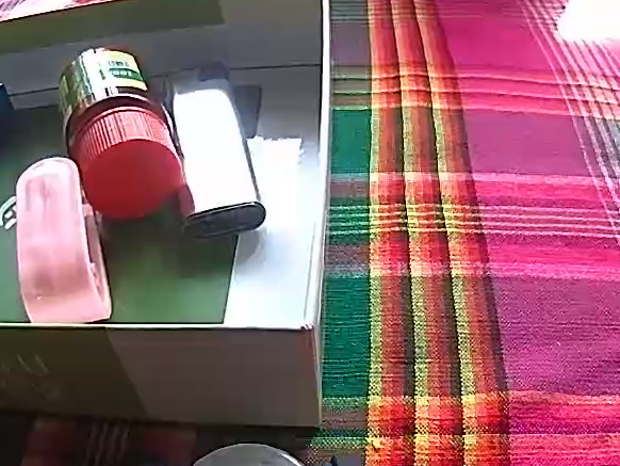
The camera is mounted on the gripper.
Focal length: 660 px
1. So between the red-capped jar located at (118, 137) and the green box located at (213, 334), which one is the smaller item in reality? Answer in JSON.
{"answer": "red-capped jar"}
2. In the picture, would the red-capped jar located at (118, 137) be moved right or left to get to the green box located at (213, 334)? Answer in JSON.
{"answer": "right"}
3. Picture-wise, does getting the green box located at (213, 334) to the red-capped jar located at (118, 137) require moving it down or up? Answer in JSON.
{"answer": "up"}
